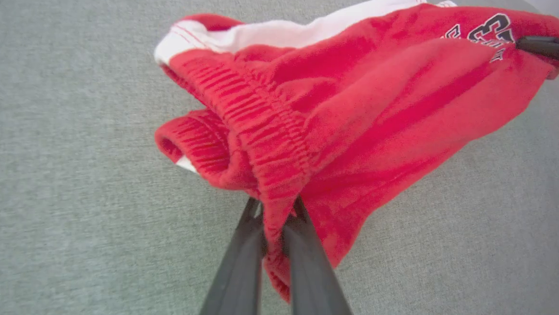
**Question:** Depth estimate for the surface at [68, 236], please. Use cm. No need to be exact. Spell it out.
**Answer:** eleven centimetres

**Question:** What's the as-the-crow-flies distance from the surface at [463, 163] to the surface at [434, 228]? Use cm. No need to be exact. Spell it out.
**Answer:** seven centimetres

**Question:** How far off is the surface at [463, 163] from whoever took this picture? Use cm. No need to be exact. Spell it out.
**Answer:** nineteen centimetres

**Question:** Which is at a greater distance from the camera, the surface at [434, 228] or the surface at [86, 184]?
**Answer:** the surface at [434, 228]

